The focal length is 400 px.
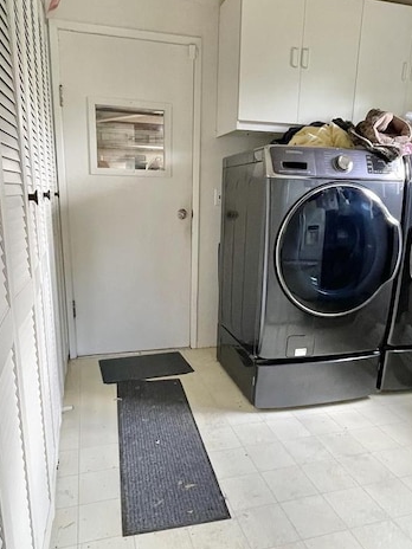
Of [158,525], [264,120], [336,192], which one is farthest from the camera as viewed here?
[264,120]

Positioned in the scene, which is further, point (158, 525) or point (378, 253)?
point (378, 253)

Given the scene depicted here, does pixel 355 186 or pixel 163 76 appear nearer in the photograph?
pixel 355 186

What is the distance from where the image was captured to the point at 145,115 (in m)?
2.57

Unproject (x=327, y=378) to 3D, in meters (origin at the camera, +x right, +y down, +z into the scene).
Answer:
(0.66, 0.57, 2.11)

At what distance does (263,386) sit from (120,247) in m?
1.29

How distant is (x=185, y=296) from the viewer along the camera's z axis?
283 cm

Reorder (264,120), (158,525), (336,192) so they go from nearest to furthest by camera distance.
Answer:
1. (158,525)
2. (336,192)
3. (264,120)

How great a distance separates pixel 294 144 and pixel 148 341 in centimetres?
161

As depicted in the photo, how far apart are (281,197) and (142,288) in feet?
4.08

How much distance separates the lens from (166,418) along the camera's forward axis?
6.61ft

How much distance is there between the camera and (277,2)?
7.21 ft

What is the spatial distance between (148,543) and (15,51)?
155 cm

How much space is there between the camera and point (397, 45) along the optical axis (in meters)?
2.42

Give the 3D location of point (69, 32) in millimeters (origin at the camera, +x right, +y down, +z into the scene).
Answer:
(-772, -1353, 2371)

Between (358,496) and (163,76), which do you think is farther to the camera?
(163,76)

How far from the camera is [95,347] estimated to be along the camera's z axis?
8.88 feet

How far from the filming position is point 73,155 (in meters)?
2.47

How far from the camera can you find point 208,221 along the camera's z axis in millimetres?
2764

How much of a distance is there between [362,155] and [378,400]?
1.36 meters

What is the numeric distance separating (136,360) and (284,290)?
4.06 feet

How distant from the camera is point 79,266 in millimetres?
2575

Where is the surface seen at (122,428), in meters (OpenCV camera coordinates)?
(-0.41, 0.77, 1.92)
